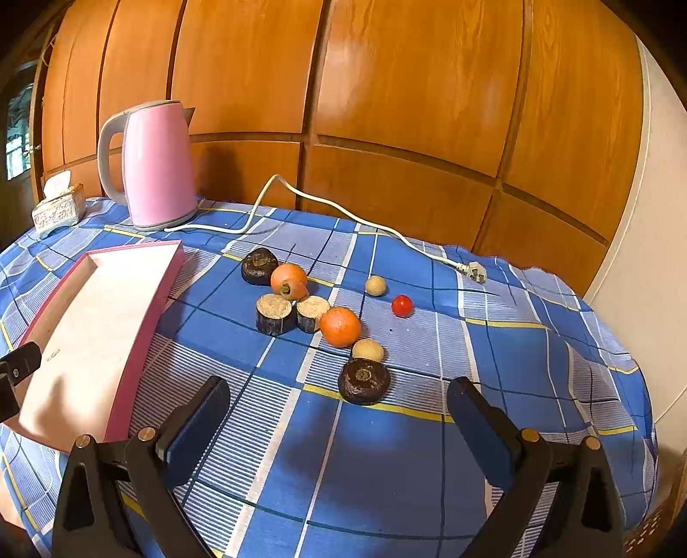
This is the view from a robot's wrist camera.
Query: hey which is further back, the point at <312, 107> or the point at <307, 324>
Answer in a sentence.
Result: From the camera's viewpoint, the farther of the point at <312, 107> and the point at <307, 324> is the point at <312, 107>.
Query: Please report the distance between the lens and the point at <404, 484>. Answer in a sentence.
Result: The estimated depth of the point at <404, 484> from the camera is 14.9 centimeters.
Query: Is it more than 100 centimeters from the camera to the point at <314, 233>? True or false?
Result: false
Query: please estimate depth for the point at <175, 280>
Answer in a sentence.
Result: The z-distance from the camera to the point at <175, 280> is 28.2 centimeters.
Query: Is it the point at <511, 429> or the point at <117, 243> that's closer to the camera? Answer in a sentence.
Result: Weighing the point at <511, 429> against the point at <117, 243> for camera distance, the nearer is the point at <511, 429>.
